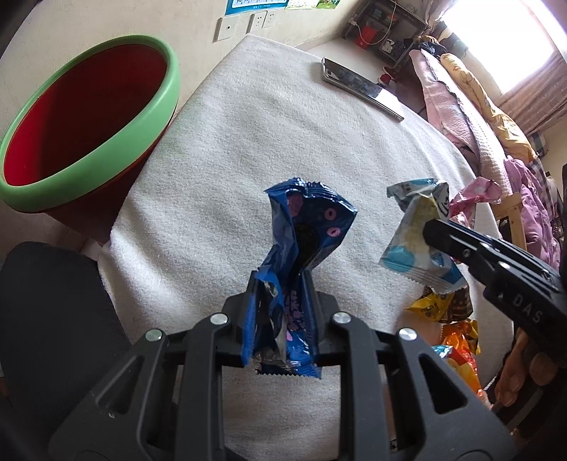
**Question:** How far does the point at (431, 306) lie from the point of view of this shot?
**Answer:** About 0.163 m from the camera.

**Question:** Where along the depth axis is the point at (400, 122), counting from the camera?
**Answer:** Approximately 0.308 m.

**Question:** Measure how much further back the point at (161, 141) is relative to the point at (122, 132).
**Answer:** Close to 0.041 m.

**Question:** Distance, the point at (122, 132) to the point at (328, 38)?
**Answer:** Estimated: 2.025 m.

**Question:** I'd like the distance from the camera to the point at (169, 305).
**Answer:** 0.120 m.

**Question:** How far are the point at (400, 122) and the point at (169, 305) from each other?
**Answer:** It comes to 0.404 m.

